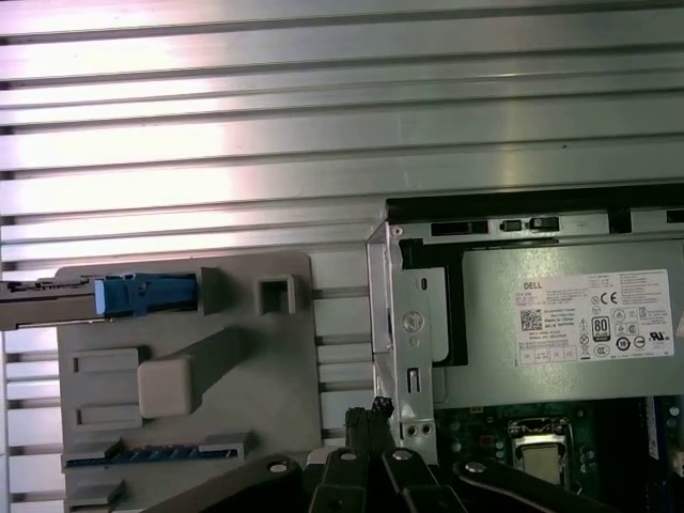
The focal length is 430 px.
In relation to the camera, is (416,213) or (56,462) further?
(56,462)

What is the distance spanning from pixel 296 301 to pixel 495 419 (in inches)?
7.37

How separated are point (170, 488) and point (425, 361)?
10.94 inches

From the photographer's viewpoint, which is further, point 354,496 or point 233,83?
point 233,83

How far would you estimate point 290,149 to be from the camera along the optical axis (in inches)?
14.39

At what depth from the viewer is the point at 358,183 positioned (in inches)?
14.36

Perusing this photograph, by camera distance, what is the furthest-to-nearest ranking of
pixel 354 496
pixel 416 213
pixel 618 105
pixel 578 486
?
pixel 618 105, pixel 578 486, pixel 416 213, pixel 354 496

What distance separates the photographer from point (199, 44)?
14.46 inches

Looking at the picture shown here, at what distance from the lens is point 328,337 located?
1.191ft

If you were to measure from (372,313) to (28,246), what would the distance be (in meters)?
0.304

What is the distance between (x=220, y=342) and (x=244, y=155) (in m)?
0.162

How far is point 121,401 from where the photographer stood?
1.146ft

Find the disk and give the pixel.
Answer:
(64,302)

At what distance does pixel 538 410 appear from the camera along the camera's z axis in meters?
0.342

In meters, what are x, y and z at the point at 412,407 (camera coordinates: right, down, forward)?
(0.032, 0.066, 0.191)

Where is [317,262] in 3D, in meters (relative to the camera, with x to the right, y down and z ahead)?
(-0.019, 0.000, 0.363)

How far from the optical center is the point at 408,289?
7.57 inches

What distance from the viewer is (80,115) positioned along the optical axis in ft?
1.206
